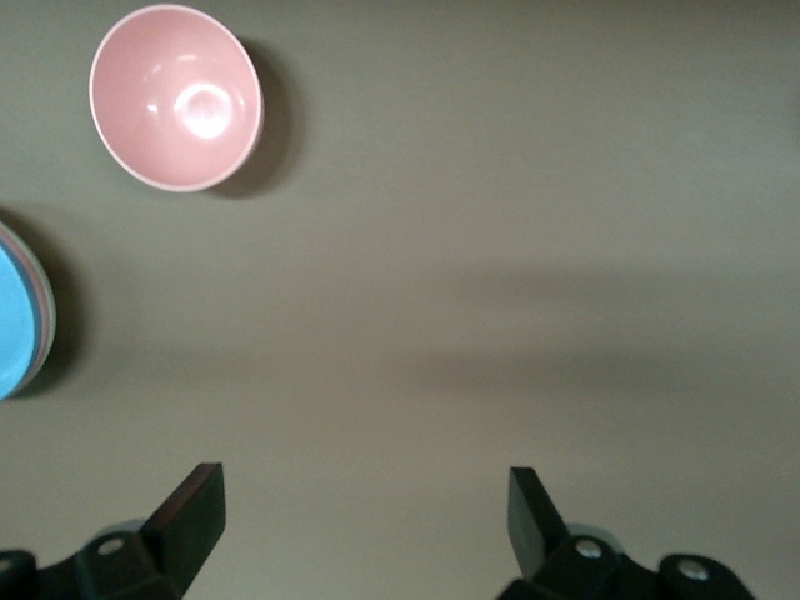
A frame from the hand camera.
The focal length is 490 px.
(1) if the hand moves 10 cm straight ahead, does it still fall short of the blue plate at column 14, row 319
Solution: Yes.
(2) Tell me whether the blue plate at column 14, row 319 is left or right of the end effector.
Solution: Left.
(3) camera view, up or down, to get the fingers pointed at the blue plate at column 14, row 319
Solution: Up.
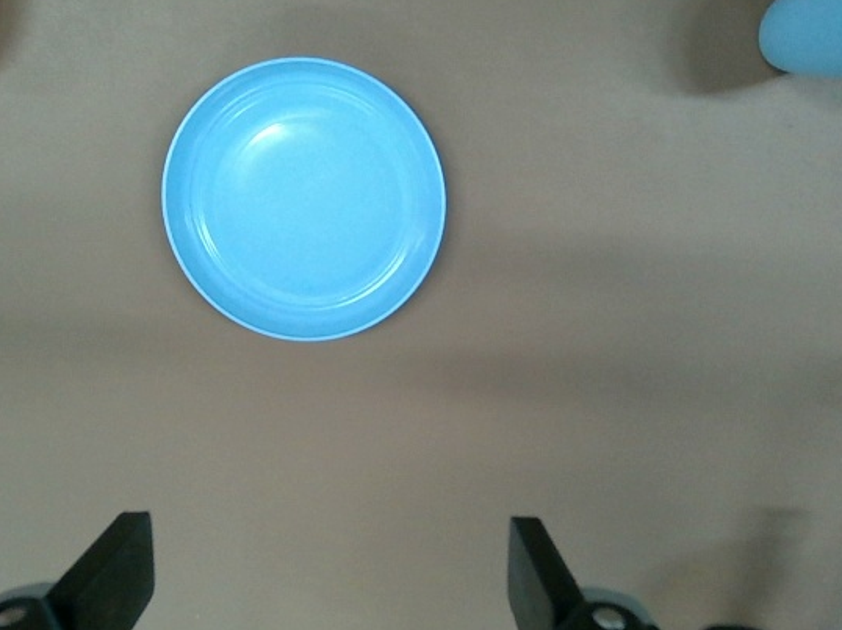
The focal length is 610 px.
(4) if the hand moves 20 cm straight ahead, does it still fall short of the blue plate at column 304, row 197
Solution: Yes.
(5) Tell me whether the blue plate is left or right of the end effector.
Solution: Left.
(6) camera view, up or down, to get the fingers pointed at the blue plate
Solution: Up.
